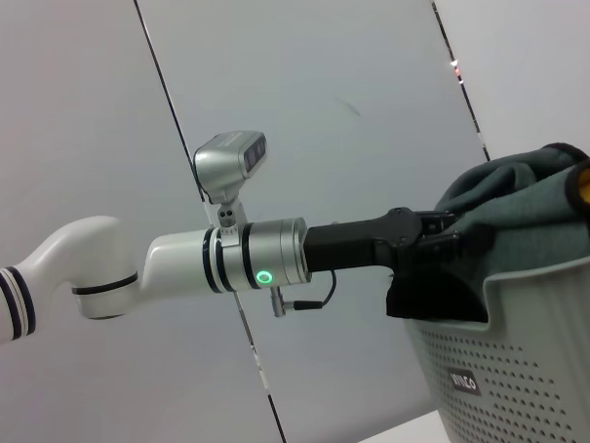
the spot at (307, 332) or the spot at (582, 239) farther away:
the spot at (307, 332)
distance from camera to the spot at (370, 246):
18.3 in
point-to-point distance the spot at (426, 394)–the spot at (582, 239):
17.7 in
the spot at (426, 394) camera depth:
30.5 in
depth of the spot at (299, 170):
31.1 in
